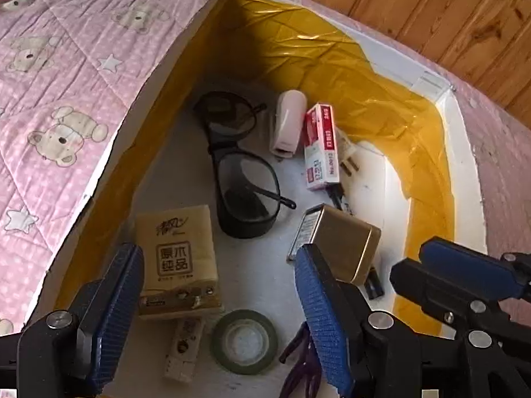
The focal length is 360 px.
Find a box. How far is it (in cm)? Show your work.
Pixel: (321, 158)
Endpoints: (317, 103), (323, 187)
Span in the image = sqrt((323 - 317)^2 + (187 - 103)^2) = 84 px
Actual span ≈ 7.2 cm
Distance = focal length * actual span / span in the image = 360 * 7.2 / 84 = 30.9 cm
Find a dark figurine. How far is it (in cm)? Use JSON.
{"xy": [308, 363], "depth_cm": 21.6}
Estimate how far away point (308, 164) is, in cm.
31.1
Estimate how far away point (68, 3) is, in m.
0.385
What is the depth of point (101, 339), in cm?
7.1
